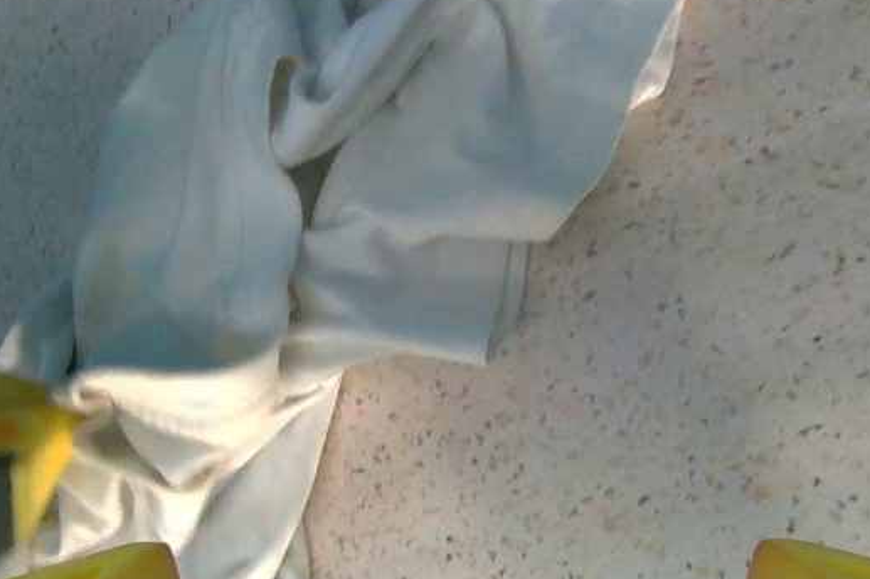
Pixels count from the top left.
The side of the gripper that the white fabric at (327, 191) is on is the left.
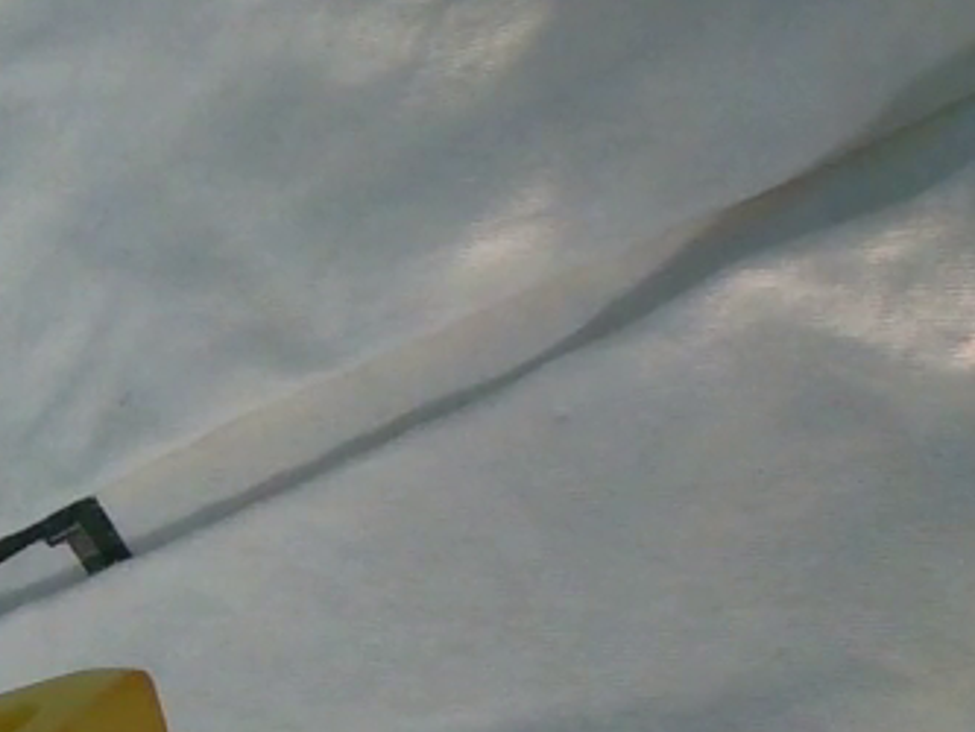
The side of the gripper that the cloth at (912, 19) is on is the right.
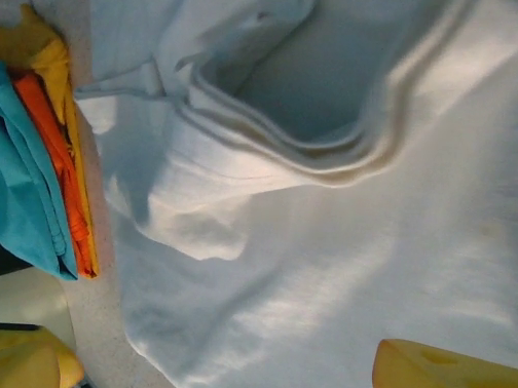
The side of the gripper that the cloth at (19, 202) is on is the left.
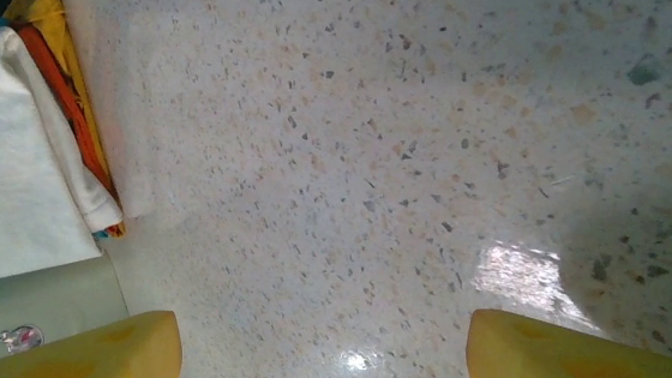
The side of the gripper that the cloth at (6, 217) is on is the left.
